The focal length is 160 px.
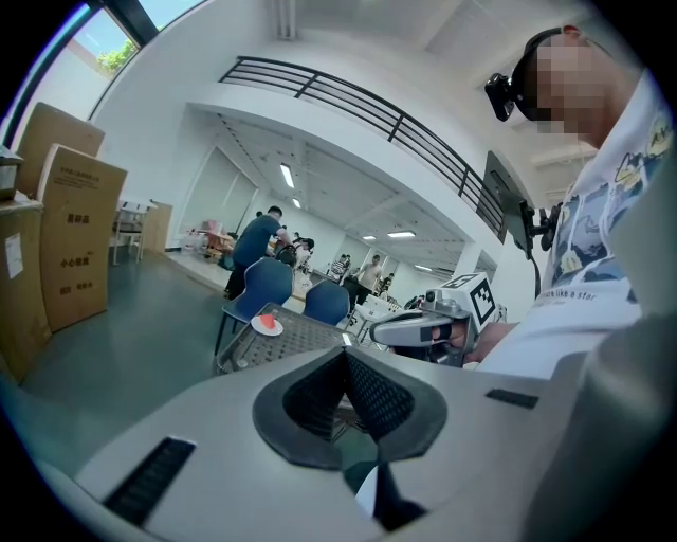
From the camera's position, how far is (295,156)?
2.715 metres

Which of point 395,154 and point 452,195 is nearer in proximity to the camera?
point 395,154

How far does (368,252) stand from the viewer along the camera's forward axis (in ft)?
18.496

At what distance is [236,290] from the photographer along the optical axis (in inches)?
80.54

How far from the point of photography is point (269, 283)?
136.2 centimetres

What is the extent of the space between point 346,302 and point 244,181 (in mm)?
5436

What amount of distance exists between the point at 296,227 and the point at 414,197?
13.151 feet

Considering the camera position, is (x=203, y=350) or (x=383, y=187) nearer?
(x=203, y=350)

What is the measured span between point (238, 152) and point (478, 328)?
5.224 metres

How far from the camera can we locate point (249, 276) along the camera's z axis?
1.328 meters

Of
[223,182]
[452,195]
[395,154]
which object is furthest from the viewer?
[223,182]

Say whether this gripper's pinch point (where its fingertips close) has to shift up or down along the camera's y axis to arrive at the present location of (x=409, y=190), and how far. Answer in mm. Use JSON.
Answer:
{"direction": "up", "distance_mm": 1209}

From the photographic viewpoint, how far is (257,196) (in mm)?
5038

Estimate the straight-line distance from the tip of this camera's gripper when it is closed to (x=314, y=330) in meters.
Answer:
0.875

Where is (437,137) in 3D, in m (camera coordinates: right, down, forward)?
(1.677, -2.284, 2.017)

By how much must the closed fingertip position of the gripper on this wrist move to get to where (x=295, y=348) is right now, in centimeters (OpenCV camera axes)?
(-20.9, 30.9, 56.7)

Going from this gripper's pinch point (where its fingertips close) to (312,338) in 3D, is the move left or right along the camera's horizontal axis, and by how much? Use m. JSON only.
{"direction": "left", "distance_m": 0.156}

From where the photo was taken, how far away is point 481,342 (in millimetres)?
187

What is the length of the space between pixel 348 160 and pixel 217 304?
9.395ft

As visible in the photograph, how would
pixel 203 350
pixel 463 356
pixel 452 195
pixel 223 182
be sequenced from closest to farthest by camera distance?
pixel 463 356, pixel 203 350, pixel 452 195, pixel 223 182

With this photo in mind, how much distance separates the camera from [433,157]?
6.993ft

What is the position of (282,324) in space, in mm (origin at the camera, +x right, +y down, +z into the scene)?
(-310, 299, 825)

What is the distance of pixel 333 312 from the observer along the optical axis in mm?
1524

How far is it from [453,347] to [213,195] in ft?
16.890

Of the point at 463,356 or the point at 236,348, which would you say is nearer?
the point at 463,356

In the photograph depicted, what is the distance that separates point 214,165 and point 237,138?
2.762 feet

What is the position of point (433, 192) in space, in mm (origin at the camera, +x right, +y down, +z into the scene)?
(1400, -1167, 2061)
